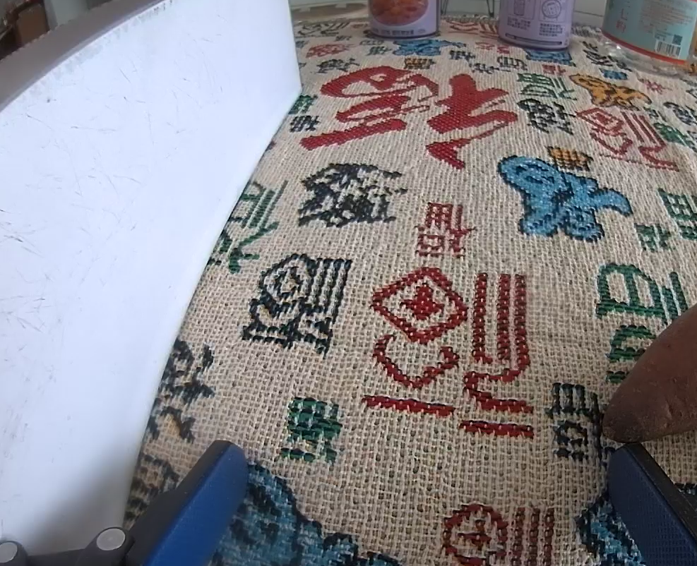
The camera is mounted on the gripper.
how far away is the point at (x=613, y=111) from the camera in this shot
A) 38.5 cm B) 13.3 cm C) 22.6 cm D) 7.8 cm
C
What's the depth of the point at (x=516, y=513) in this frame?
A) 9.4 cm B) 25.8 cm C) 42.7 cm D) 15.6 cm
A
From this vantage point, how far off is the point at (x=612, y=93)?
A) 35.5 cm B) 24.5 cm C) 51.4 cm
B
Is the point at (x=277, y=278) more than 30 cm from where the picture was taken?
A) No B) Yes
A
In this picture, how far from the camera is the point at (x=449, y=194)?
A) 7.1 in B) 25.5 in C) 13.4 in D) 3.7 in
A
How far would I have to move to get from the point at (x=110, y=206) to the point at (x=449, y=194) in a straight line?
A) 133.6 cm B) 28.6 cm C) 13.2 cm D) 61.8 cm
C
